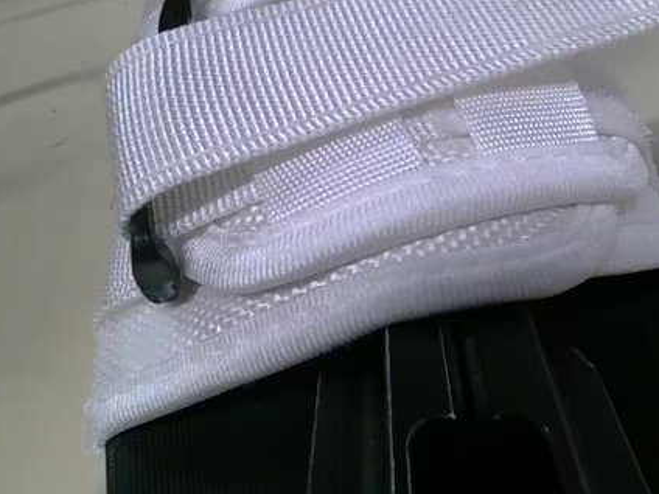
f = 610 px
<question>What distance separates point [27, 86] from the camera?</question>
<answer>19.5 centimetres</answer>
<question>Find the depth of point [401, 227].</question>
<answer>7.4 centimetres</answer>
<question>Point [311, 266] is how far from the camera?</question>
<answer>7.8 centimetres</answer>
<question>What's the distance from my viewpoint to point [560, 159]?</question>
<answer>7.8 centimetres</answer>
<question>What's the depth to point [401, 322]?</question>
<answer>7.3 centimetres</answer>
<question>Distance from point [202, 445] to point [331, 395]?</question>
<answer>2.6 centimetres</answer>
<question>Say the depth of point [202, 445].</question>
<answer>8.6 centimetres</answer>
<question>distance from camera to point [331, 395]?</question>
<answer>7.0 centimetres</answer>
